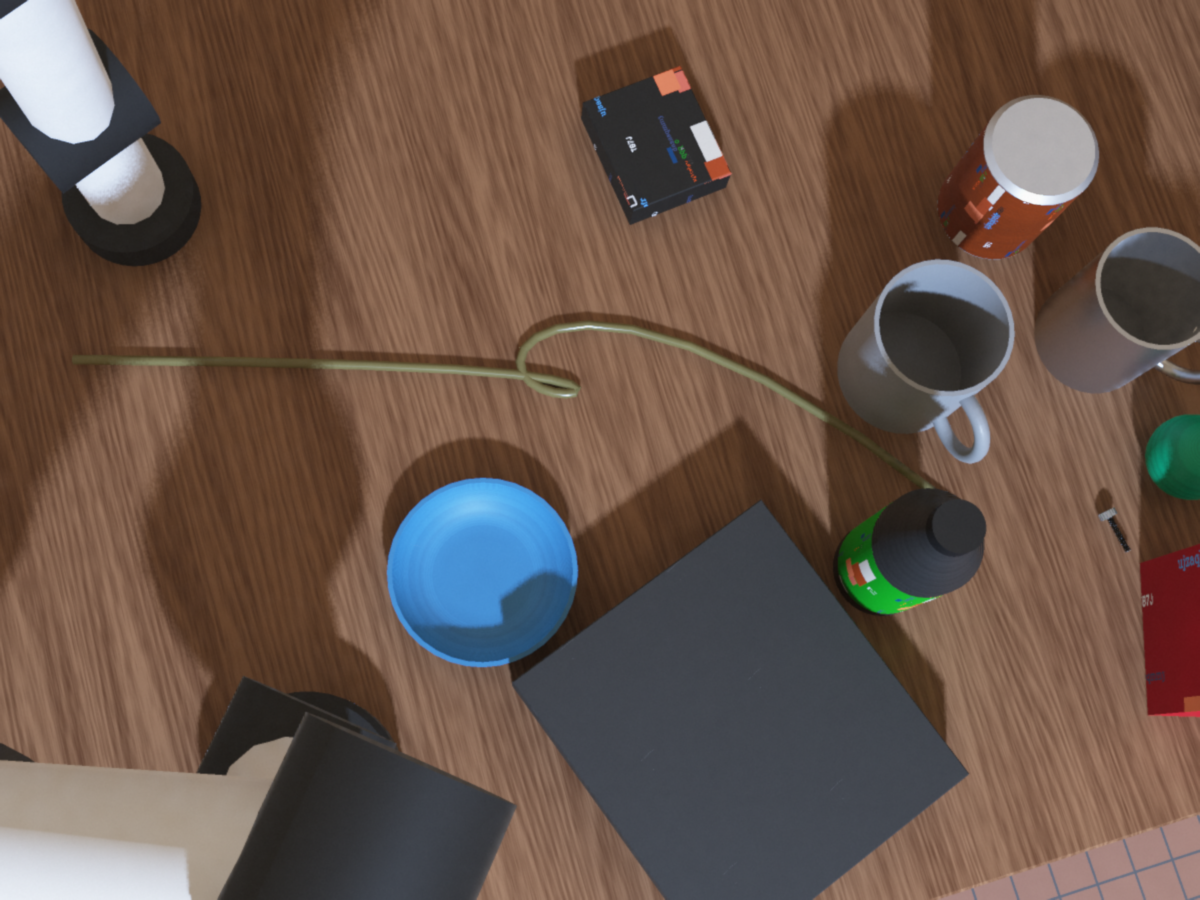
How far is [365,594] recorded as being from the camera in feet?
3.111

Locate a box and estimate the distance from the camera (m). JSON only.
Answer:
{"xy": [740, 724], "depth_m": 0.901}

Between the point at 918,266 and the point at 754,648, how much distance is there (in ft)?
0.842

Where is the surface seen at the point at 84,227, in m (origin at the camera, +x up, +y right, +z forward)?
(0.144, -0.333, 0.952)

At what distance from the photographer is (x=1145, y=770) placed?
95.6cm

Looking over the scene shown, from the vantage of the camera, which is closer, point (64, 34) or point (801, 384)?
point (64, 34)

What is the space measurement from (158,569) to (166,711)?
9.0 cm

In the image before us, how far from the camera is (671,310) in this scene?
1002mm

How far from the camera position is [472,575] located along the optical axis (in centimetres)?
95.1

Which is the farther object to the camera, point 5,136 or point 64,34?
point 5,136

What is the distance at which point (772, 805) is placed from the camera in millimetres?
892

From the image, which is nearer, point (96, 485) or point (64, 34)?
point (64, 34)

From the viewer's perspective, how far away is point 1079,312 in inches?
36.86

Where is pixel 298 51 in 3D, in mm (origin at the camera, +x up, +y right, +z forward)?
(277, -210, 1025)

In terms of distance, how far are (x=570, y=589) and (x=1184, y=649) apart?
15.09 inches

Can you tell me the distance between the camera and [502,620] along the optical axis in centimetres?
94.6

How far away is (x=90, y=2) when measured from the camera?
3.355 feet

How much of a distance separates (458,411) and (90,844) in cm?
41.9
